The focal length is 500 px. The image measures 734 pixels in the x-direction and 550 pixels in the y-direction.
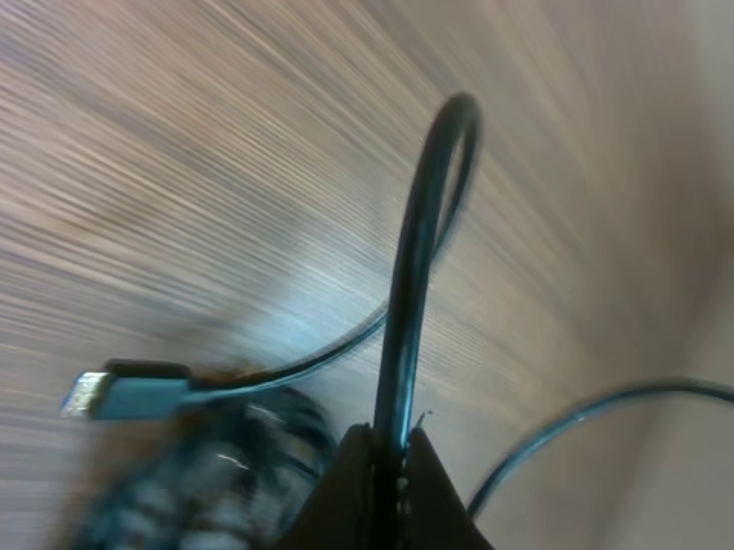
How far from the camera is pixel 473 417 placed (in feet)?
1.265

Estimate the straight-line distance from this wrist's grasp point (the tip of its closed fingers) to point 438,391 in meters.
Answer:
0.260

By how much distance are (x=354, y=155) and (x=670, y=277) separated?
0.551 metres

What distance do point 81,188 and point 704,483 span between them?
886mm

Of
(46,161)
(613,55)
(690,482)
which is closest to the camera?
(46,161)

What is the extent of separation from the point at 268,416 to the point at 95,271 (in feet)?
0.336

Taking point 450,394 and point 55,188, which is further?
point 450,394

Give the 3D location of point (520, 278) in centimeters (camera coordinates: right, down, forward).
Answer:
(11.9, 0.3, 37.8)

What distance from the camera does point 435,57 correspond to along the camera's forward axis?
0.860ft

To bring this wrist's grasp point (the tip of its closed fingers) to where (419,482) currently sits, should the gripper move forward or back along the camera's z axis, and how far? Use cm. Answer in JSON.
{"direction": "back", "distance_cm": 2.6}

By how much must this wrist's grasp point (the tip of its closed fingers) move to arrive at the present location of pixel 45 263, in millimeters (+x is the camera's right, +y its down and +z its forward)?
(-113, -38, 78)

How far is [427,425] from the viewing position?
1.142 feet

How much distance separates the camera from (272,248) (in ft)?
0.751

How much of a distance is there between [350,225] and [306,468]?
125 mm

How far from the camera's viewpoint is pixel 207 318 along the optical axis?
21.7 centimetres

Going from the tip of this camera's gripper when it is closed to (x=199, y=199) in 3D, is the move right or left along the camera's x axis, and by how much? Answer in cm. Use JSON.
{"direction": "left", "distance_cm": 7.0}

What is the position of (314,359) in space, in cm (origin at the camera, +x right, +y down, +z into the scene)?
(-2.7, 4.5, 26.3)

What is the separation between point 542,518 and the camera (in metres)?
0.544

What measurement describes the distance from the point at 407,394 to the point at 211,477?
0.161 m

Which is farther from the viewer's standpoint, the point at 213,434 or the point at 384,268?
the point at 384,268

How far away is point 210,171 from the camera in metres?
0.201

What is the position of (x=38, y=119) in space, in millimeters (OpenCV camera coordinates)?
(-104, -49, 161)

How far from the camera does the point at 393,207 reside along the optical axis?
0.272 meters

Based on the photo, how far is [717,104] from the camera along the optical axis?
1.654 feet

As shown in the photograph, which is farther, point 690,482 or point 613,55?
point 690,482

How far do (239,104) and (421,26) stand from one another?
0.359 ft

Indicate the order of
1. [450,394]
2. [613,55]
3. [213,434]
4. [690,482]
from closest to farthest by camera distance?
[213,434] → [450,394] → [613,55] → [690,482]
